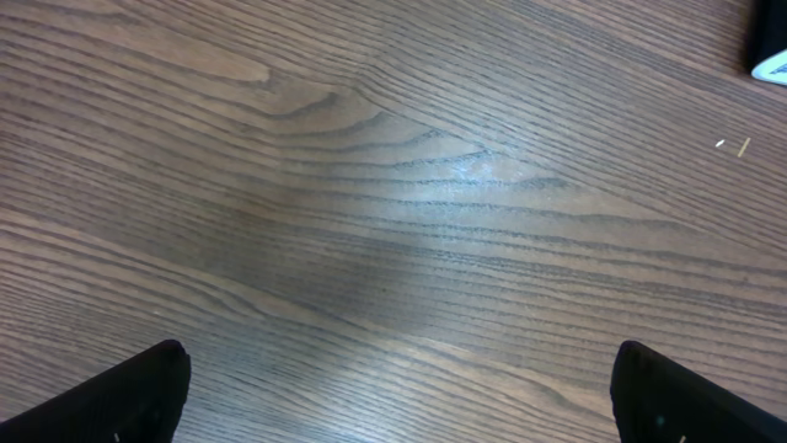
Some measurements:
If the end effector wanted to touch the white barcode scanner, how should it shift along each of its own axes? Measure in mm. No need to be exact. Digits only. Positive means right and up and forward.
217, 58, 181
